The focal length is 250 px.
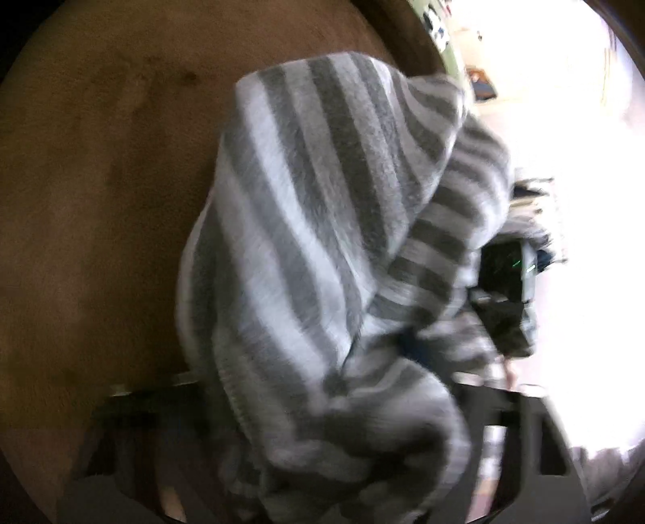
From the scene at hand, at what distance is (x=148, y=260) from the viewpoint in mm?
87

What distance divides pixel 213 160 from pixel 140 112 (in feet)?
0.16

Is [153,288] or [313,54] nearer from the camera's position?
[153,288]

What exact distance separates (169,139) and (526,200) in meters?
1.59

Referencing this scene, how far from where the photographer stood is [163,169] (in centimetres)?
9.0

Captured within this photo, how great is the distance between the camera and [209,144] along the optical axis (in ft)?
0.35

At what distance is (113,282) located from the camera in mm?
73

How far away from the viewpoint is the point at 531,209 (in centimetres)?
104.5

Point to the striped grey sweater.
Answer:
[323,250]

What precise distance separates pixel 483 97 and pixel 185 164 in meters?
1.98

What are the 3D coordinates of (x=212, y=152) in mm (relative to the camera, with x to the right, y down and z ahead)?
(-58, -60, 109)

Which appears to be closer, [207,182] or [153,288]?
[153,288]

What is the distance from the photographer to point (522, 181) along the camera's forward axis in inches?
42.68

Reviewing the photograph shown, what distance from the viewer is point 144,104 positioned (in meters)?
0.07

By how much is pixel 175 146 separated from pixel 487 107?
2660 mm

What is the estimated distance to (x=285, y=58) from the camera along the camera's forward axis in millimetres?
148

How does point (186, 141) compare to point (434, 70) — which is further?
point (434, 70)

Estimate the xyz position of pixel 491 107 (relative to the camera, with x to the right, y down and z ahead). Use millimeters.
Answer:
(1590, -1520, 1566)
